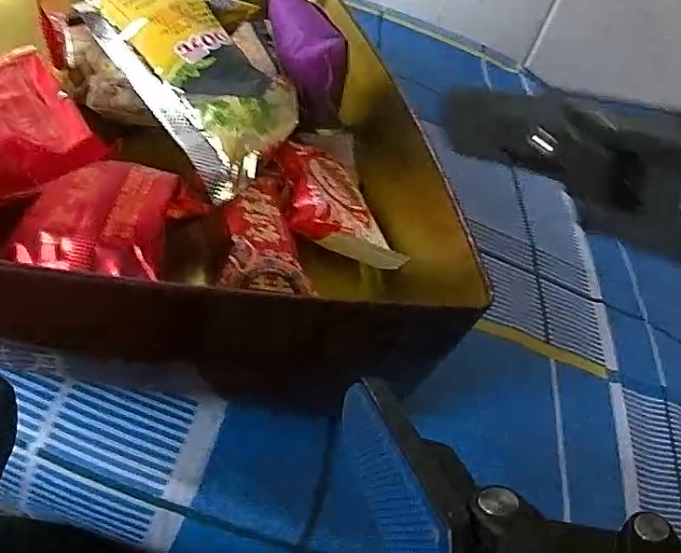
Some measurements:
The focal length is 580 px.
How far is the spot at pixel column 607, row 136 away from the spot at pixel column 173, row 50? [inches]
6.7
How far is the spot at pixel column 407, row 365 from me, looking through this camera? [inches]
6.5
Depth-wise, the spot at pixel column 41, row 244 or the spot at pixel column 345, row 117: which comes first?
spot at pixel column 41, row 244
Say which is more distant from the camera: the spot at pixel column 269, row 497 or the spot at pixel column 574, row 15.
spot at pixel column 574, row 15
